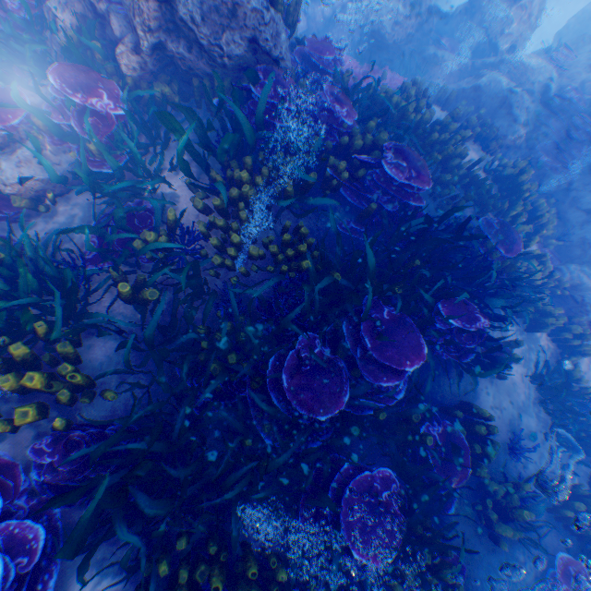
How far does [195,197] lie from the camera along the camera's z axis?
14.8 feet

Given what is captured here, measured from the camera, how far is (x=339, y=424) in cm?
433

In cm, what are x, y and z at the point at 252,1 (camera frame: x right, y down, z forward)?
(-61, -415, 417)

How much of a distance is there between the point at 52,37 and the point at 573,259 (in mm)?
13612

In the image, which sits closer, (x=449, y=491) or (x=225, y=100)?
(x=225, y=100)

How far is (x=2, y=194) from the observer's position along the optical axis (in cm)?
446

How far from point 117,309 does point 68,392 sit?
136 centimetres

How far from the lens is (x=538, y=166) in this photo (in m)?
9.74

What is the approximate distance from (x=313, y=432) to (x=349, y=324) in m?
1.68

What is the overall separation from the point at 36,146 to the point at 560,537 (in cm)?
1117

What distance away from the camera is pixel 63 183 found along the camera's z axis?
4.38 metres

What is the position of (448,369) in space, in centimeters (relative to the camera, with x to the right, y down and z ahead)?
(292, 142, 564)

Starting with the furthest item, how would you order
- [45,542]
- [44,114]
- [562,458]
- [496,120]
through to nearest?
[496,120]
[562,458]
[44,114]
[45,542]

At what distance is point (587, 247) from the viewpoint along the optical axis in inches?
351

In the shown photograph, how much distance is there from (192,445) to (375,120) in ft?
20.1

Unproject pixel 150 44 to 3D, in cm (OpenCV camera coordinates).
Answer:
(-226, -389, 459)

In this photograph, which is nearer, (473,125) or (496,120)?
(473,125)

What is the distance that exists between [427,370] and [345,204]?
11.1 ft

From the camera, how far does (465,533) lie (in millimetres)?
4906

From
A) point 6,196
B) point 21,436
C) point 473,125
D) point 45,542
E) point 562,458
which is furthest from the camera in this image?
point 473,125

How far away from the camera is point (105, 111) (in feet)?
14.9

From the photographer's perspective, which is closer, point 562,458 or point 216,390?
point 216,390

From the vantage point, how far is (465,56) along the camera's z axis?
12.1 m
